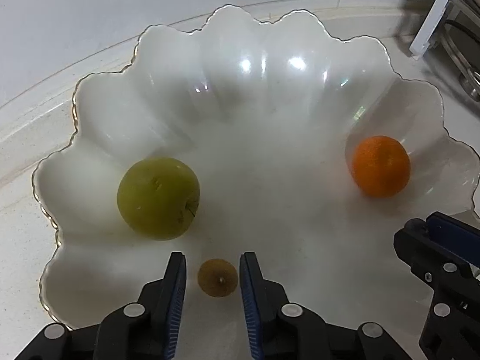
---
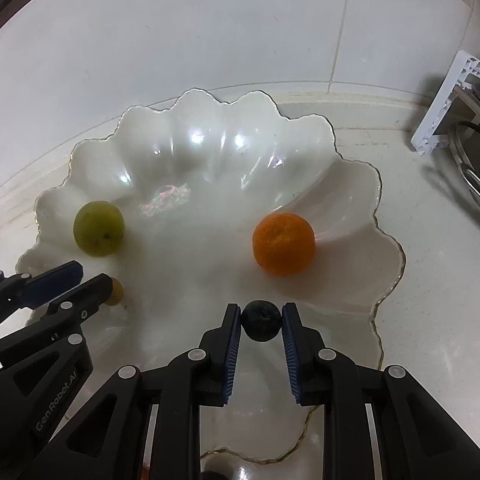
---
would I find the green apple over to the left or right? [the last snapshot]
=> left
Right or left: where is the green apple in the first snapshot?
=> left
